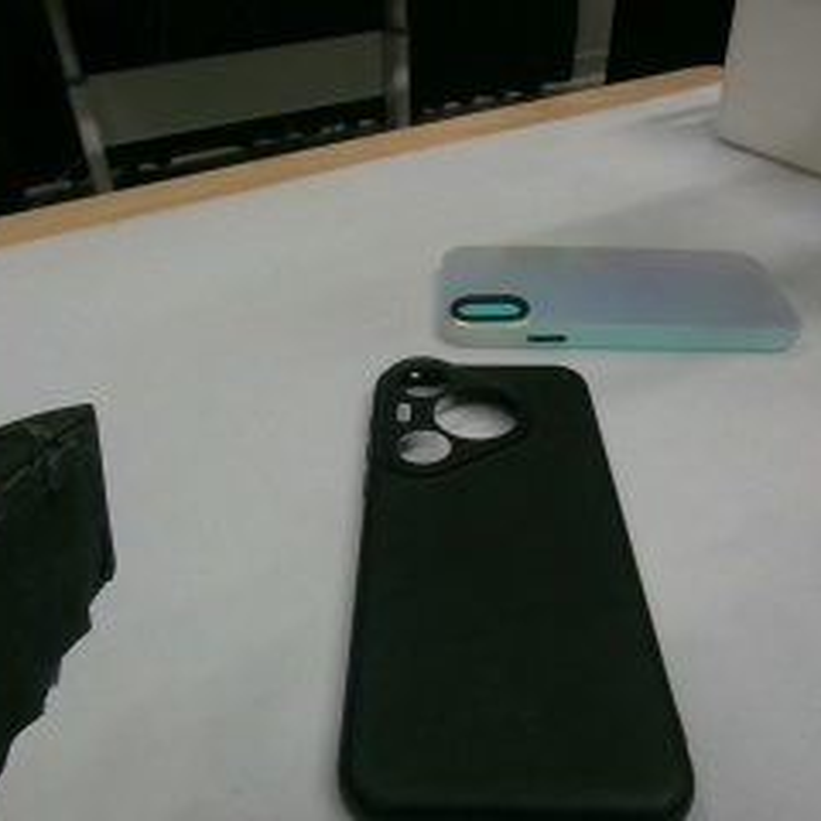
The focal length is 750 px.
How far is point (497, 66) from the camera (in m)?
2.530
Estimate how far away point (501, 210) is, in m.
0.414
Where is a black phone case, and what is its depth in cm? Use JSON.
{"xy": [511, 720], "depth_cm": 16.9}
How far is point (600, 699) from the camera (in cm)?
17.3
